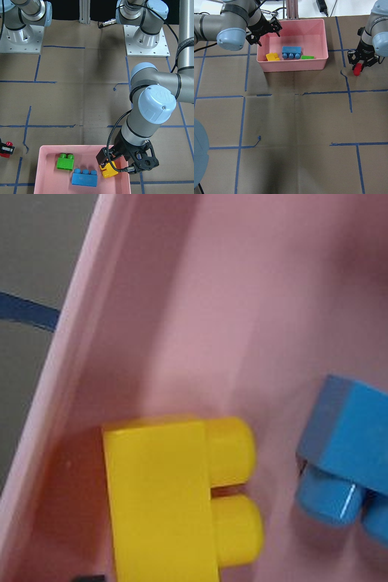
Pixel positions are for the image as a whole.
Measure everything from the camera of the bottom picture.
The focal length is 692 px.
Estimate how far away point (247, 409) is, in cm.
29.8
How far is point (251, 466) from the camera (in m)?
0.27
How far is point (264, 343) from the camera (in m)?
0.30
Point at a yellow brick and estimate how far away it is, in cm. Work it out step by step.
Location: (167, 514)
Edges: (109, 514), (249, 499)
Apparent span = sqrt((249 - 109)^2 + (514 - 499)^2) = 141 px
True span: about 5.7 cm
Depth = focal length * true span / apparent span = 692 * 5.7 / 141 = 28.0 cm
